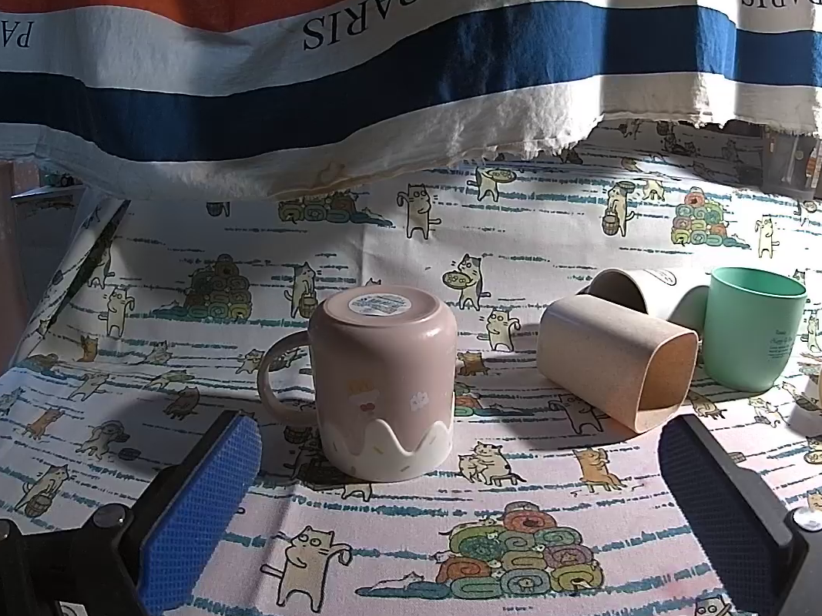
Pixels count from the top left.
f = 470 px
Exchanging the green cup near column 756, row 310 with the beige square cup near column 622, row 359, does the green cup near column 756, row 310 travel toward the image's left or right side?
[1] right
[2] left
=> [2]
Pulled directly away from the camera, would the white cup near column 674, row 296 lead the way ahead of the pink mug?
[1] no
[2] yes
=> [2]
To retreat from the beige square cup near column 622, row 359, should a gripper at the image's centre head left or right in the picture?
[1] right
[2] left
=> [2]
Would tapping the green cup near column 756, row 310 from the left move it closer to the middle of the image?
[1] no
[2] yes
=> [1]
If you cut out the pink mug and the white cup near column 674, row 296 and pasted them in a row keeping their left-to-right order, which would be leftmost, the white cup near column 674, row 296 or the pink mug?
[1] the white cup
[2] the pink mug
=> [2]
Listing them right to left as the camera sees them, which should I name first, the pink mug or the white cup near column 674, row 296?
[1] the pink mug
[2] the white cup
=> [2]
